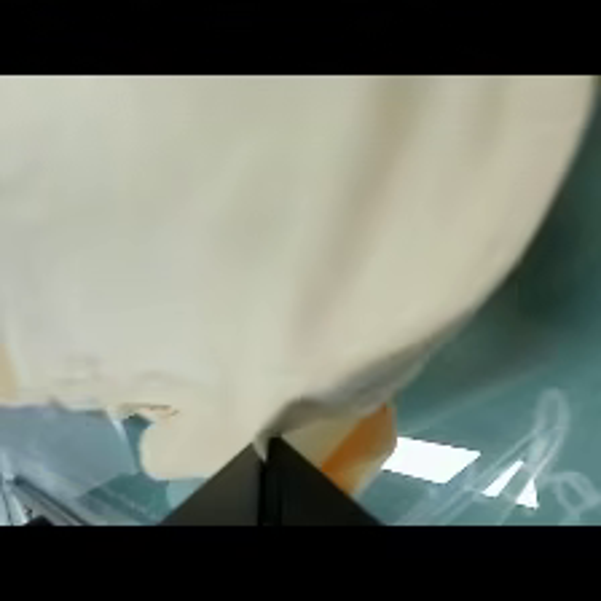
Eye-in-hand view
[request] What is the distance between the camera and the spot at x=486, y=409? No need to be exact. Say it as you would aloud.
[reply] seven inches
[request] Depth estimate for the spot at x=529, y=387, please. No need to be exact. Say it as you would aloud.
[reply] seven inches
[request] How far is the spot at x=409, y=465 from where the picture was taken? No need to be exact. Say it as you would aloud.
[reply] nine inches
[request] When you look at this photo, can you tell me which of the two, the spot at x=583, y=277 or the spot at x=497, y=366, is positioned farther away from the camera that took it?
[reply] the spot at x=497, y=366
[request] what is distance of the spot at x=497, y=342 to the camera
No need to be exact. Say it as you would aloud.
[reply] seven inches
